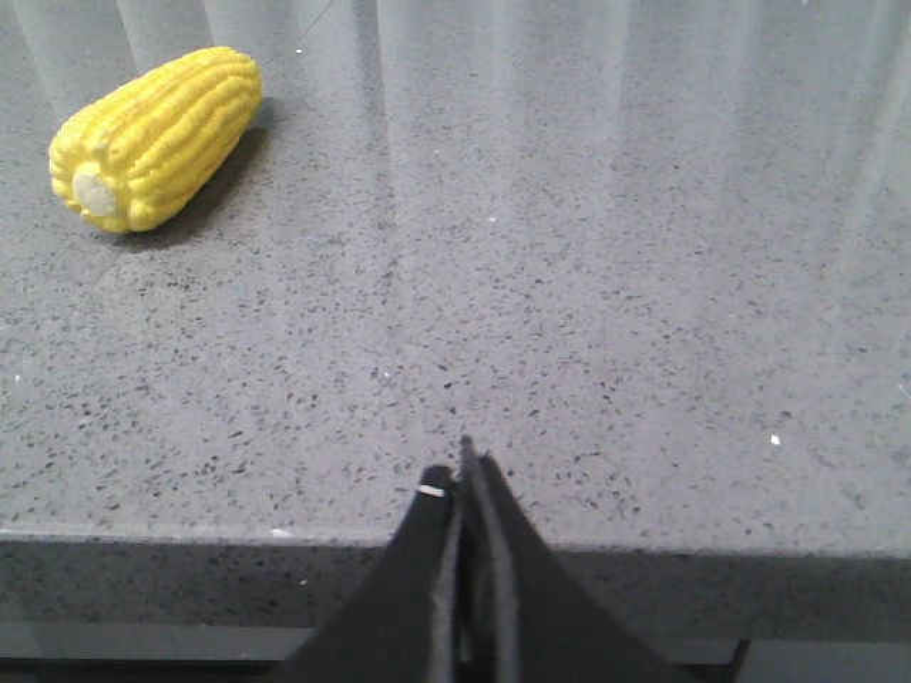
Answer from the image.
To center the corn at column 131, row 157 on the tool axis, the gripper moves 0.12 meters left and 0.04 meters up.
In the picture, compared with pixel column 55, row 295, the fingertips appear lower.
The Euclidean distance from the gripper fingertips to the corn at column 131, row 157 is 0.22 meters.
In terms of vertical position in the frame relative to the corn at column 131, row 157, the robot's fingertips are further down.
